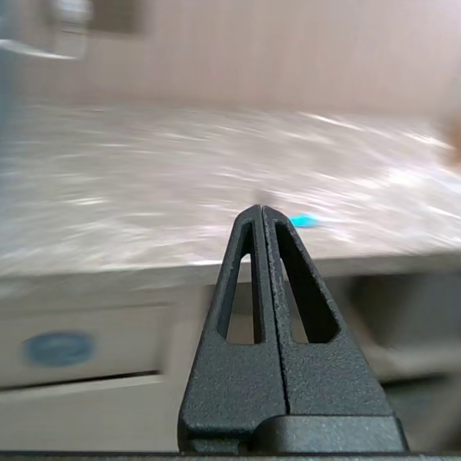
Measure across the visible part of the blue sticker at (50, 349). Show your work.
Physical size ≈ 9.8 cm
Edge pixels: (24, 351), (93, 347)
Apparent size = √((93 - 24)² + (351 - 347)²) = 69 px
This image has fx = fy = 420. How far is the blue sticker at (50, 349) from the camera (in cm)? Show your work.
Distance = focal length · physical size / apparent size = 420 · 9.8 / 69 = 59.7 cm
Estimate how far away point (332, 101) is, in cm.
99.9
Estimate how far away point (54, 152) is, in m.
0.68
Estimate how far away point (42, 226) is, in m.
0.52
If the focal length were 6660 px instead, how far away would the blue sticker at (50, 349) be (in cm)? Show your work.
Distance = focal length · physical size / apparent size = 6660 · 9.8 / 69 = 945.9 cm
